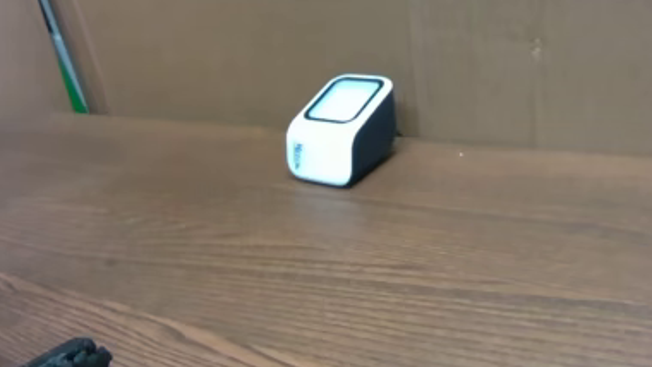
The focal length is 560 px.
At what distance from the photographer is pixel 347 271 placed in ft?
1.511

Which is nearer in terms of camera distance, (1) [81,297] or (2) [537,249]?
(2) [537,249]

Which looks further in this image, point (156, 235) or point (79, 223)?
point (79, 223)

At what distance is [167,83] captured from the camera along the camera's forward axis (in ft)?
3.081

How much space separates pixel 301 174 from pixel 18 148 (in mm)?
526

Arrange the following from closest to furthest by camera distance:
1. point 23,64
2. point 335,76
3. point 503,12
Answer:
point 503,12, point 335,76, point 23,64

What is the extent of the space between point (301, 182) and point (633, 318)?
1.236 ft

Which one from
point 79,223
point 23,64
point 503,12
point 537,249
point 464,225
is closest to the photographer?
point 537,249

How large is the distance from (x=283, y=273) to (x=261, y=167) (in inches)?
9.57

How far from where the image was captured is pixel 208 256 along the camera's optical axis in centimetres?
52.3

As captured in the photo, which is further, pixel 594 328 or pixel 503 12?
pixel 503 12

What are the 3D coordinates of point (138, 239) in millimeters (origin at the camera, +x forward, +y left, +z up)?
(574, 181, -54)

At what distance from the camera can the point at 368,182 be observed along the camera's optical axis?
606mm

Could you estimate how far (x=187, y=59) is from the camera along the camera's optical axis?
2.906ft

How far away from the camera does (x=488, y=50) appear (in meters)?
0.602

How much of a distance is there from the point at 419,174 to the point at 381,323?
0.242 m

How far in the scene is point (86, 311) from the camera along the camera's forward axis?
477 mm

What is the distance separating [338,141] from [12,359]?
0.327m

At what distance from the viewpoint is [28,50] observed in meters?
1.082

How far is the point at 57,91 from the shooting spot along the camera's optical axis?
44.67 inches

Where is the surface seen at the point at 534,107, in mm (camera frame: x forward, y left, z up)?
(599, -235, 86)

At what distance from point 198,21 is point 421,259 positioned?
1.815ft

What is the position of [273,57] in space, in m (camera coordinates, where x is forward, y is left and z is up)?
(0.781, 0.069, 0.175)
